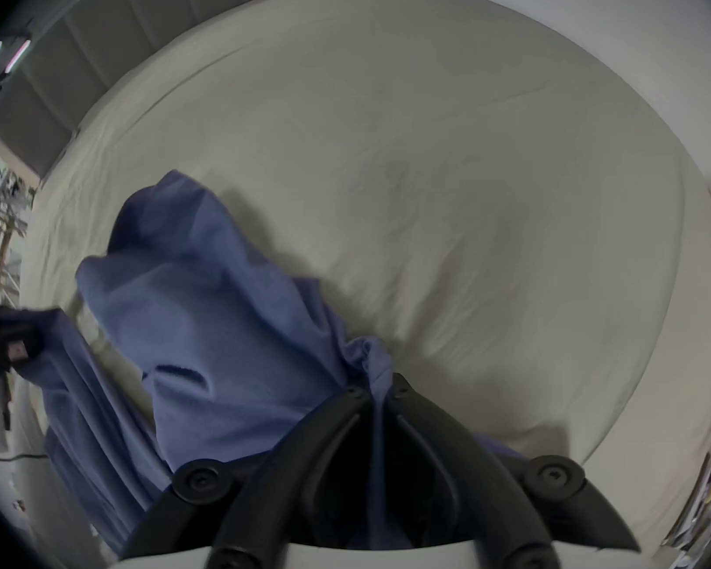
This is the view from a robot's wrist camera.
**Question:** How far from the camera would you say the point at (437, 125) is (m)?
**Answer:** I'd estimate 0.126 meters.

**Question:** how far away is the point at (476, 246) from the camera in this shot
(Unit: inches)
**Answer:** Maybe 4.1 inches.

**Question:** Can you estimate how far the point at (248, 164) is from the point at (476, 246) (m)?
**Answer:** Just about 0.134 meters.

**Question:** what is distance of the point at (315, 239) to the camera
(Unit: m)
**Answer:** It's roughly 0.112 meters from the lens.

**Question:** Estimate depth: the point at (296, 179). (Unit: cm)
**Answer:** 12.1 centimeters.

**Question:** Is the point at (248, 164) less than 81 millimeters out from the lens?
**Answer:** no

